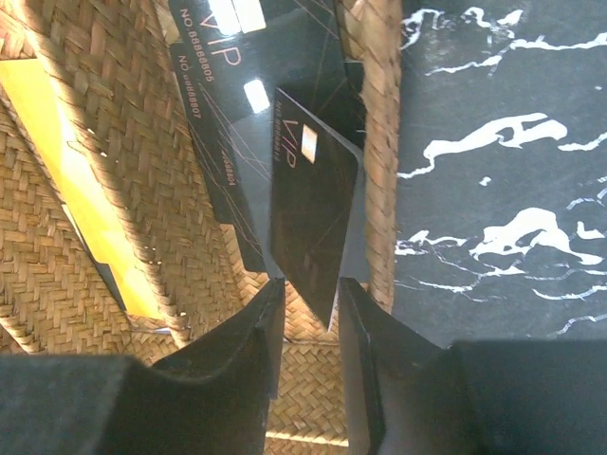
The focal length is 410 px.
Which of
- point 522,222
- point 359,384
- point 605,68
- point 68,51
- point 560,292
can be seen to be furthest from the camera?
point 560,292

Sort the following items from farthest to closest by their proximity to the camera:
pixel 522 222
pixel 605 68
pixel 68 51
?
pixel 522 222, pixel 605 68, pixel 68 51

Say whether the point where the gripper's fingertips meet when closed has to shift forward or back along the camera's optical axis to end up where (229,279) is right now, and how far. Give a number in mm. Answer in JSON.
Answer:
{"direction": "forward", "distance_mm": 72}

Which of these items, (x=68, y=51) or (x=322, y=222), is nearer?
(x=68, y=51)

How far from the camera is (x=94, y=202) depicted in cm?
20.6

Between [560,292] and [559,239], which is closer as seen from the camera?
[559,239]

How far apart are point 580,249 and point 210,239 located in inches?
6.84

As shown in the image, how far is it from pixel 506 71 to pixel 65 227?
220 mm

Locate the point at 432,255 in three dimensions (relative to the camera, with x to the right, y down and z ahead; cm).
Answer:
(6.4, 1.4, 20.2)

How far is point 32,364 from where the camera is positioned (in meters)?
0.034

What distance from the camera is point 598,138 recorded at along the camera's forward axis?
0.152 metres

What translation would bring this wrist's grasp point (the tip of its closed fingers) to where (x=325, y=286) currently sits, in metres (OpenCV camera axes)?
(0.012, 0.005, 0.020)

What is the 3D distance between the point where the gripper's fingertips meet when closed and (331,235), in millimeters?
22

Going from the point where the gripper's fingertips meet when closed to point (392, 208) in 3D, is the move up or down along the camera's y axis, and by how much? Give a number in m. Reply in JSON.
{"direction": "up", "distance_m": 0.025}

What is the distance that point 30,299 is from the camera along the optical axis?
7.90 inches

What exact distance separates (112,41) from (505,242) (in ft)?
0.581

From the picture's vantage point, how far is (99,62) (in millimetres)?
118

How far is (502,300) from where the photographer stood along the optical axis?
0.703ft

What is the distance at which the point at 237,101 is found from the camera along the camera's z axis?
0.518ft

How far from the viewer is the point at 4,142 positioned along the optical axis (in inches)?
7.27

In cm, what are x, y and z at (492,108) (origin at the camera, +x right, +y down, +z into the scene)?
(7.1, -4.5, 15.2)

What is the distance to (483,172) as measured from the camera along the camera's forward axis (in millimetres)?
169

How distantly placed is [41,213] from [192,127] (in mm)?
96

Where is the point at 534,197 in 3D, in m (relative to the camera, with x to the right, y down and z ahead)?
(0.099, -0.013, 0.172)

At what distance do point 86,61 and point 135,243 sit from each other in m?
0.057

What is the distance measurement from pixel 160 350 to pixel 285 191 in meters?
0.160

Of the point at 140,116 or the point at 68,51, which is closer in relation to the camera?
the point at 68,51
